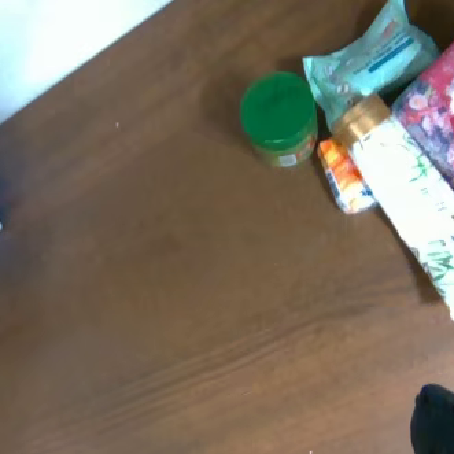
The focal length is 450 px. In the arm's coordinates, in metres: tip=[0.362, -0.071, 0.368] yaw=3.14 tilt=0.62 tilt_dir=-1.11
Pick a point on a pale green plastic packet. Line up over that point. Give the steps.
Pale green plastic packet: at (383, 61)
Spot straight below the gripper: (299, 323)
Error right in the image: about 0.086 m
Error up in the image: about 0.246 m
Image right, in the arm's axes = (cos(yaw), sin(yaw)) = (cos(3.14), sin(3.14)) = (-1.000, 0.002)
Image up, in the arm's axes = (-sin(yaw), cos(yaw)) = (-0.002, -1.000)
Move = error right * image right + error up * image up = 0.086 * (-1.000, 0.002) + 0.246 * (-0.002, -1.000) = (-0.086, -0.246) m
New position = tip + move = (0.362, -0.071) + (-0.086, -0.246) = (0.276, -0.317) m
Length of the move = sqrt((-0.086)^2 + (-0.246)^2) = 0.261 m
Lined up before moving (within 0.02 m)? 0.261 >= 0.02, so no
